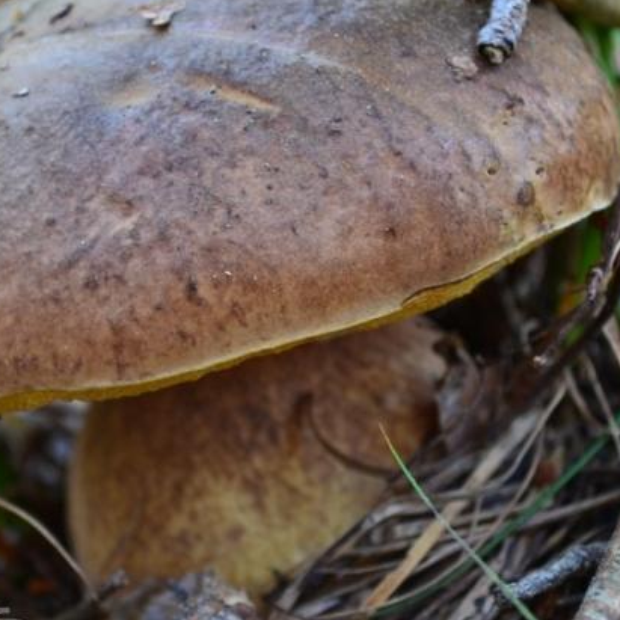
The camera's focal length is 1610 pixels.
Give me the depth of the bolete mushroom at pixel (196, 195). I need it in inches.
8.2 inches
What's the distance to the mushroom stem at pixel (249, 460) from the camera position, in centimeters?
24.9 centimeters
